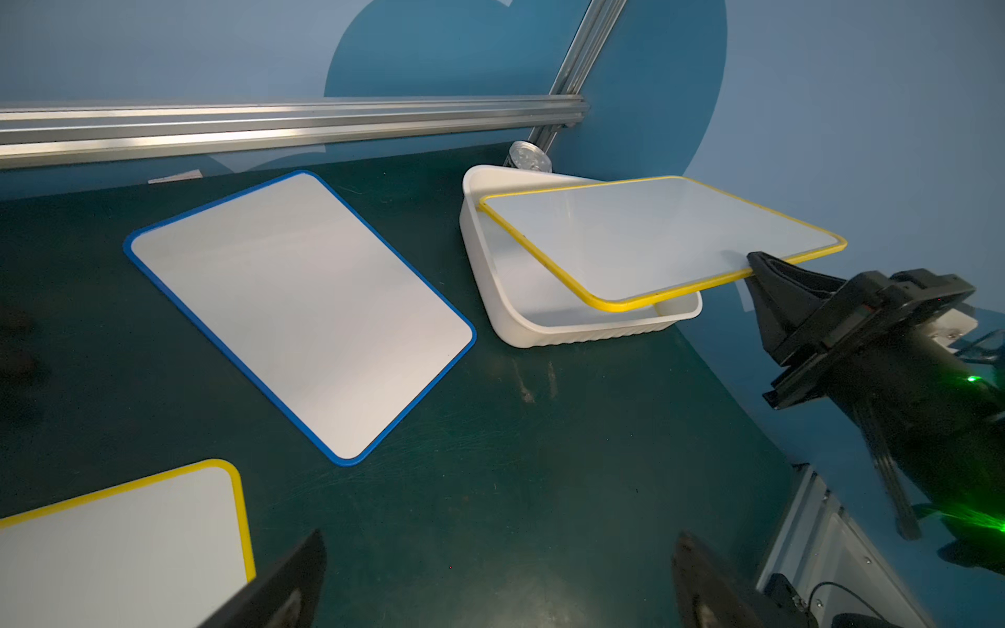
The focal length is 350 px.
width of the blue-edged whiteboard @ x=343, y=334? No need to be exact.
0.20 m
